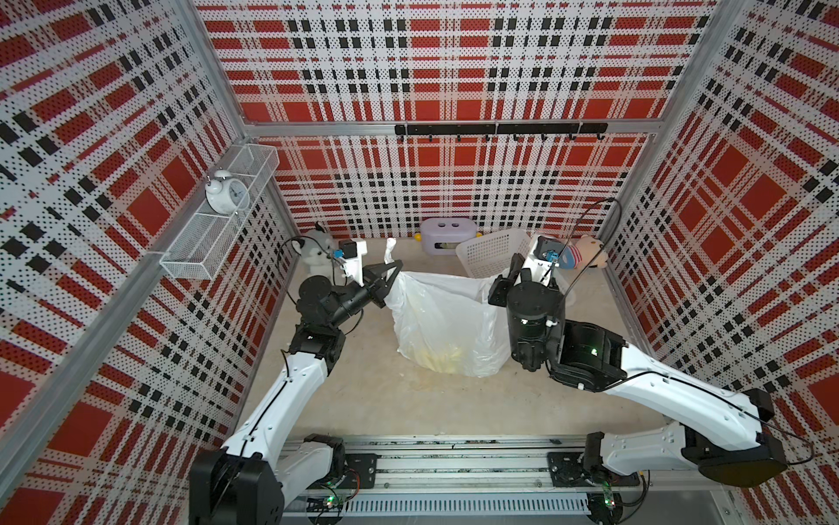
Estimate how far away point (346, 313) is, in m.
0.630
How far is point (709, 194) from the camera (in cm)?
78.7
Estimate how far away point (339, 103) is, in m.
0.875
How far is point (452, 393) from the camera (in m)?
0.869
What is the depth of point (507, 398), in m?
0.867
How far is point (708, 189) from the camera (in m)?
0.792
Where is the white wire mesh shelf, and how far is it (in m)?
(200, 248), 0.700 m
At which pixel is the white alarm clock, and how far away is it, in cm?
(227, 194), 70.8 cm
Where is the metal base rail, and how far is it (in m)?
(449, 480), 0.743 m
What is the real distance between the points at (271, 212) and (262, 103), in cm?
35.2
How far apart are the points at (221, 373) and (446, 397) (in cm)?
59.3
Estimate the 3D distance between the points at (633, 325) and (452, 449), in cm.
70.8
